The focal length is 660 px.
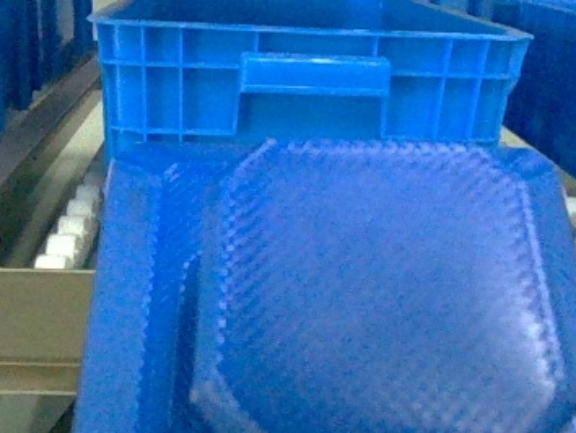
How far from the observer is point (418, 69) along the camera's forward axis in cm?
48.2

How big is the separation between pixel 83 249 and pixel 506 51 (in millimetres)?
356

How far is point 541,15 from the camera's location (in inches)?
30.02

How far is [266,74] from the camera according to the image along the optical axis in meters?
0.457

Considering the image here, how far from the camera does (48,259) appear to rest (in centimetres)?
48.6

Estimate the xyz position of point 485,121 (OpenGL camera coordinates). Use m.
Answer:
(0.150, 0.073, -0.511)

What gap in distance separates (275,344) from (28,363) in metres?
0.425

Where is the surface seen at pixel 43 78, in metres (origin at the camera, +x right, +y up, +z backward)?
(-0.331, 0.186, -0.868)

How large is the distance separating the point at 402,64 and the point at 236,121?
127 millimetres

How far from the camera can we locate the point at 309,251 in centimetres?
7.4

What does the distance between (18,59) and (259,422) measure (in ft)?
2.557

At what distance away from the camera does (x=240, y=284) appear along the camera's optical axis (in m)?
0.072

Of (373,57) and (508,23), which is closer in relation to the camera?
(373,57)

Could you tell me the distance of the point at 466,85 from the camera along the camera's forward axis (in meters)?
0.492

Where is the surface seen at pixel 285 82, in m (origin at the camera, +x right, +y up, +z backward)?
(-0.002, 0.094, -0.460)

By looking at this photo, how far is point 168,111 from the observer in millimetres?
476

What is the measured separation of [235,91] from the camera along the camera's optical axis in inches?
18.61

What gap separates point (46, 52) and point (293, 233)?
915 mm

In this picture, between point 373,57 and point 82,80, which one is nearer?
point 373,57
